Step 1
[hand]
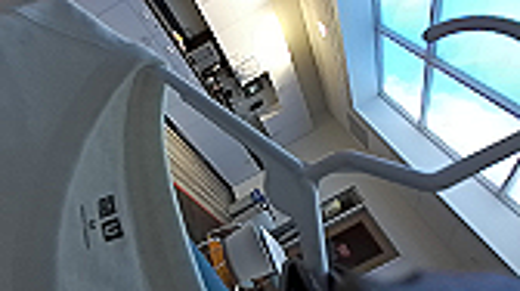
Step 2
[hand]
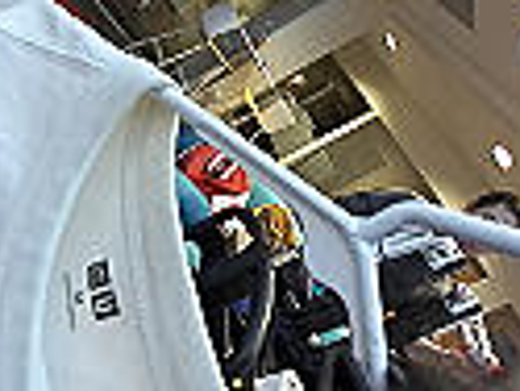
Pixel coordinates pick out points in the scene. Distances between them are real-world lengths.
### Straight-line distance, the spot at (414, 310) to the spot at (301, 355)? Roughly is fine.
They're about 0.4 metres apart.

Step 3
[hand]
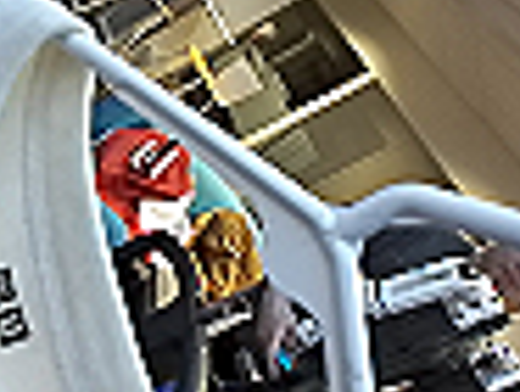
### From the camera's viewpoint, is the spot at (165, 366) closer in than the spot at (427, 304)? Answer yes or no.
Yes

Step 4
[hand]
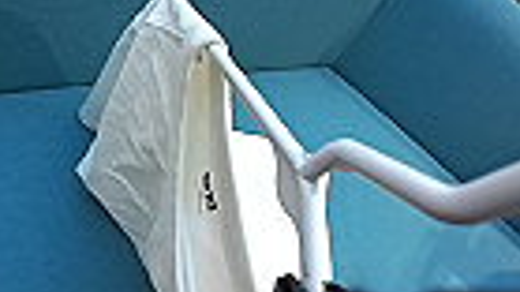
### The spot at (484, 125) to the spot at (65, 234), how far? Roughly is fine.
The distance is about 0.9 metres.

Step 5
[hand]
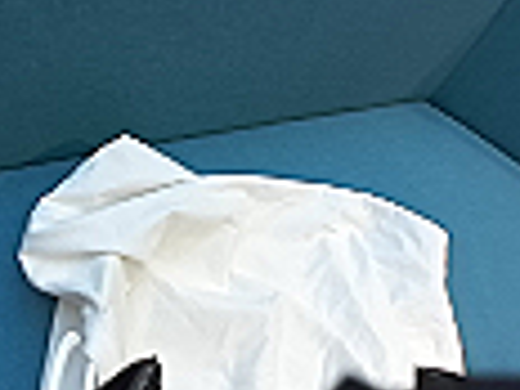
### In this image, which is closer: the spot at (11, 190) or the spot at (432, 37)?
The spot at (11, 190) is nearer the lens.

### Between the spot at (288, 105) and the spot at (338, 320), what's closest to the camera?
Looks like the spot at (338, 320).

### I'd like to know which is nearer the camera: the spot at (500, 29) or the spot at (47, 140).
The spot at (47, 140), it seems.

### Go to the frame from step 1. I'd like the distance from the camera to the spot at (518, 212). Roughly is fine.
Looks like 3.4 metres.

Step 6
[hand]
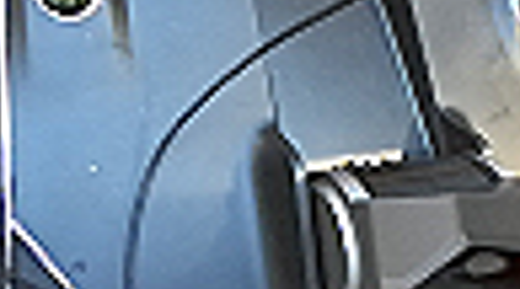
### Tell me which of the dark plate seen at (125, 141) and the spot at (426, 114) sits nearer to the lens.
Going with the dark plate seen at (125, 141).

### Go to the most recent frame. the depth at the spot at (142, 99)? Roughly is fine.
Looks like 0.4 metres.

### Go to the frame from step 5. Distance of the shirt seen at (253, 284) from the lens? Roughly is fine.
About 0.5 metres from the camera.

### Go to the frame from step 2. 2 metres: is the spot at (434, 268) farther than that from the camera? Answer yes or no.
No

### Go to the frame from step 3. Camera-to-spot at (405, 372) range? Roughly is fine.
Depth: 1.0 metres.

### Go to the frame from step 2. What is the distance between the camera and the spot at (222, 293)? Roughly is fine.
0.9 metres or so.

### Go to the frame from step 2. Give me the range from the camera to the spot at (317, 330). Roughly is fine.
1.1 metres.

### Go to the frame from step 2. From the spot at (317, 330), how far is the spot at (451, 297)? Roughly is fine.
Around 0.4 metres, point to point.

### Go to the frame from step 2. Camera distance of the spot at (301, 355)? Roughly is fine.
Looks like 1.1 metres.

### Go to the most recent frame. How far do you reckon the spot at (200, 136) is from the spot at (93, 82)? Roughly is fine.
approx 0.1 metres

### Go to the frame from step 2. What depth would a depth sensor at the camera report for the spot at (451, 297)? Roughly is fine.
1.1 metres.

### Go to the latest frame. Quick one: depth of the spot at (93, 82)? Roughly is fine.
The depth is 0.4 metres.

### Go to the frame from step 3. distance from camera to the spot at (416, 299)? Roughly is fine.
It's roughly 0.9 metres from the lens.

